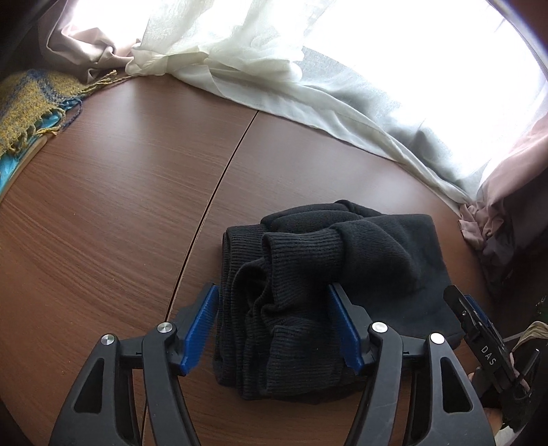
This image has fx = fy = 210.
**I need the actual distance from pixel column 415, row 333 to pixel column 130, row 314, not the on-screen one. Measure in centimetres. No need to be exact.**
Looks like 24 centimetres.

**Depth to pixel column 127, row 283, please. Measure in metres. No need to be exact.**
0.13 metres or so.

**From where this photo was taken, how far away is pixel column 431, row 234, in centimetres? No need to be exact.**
Close to 18 centimetres.

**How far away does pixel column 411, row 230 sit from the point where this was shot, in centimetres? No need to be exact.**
17 centimetres.

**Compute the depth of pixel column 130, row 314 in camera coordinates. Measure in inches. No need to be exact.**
Depth: 5 inches.

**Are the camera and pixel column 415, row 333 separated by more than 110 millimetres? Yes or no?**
Yes.

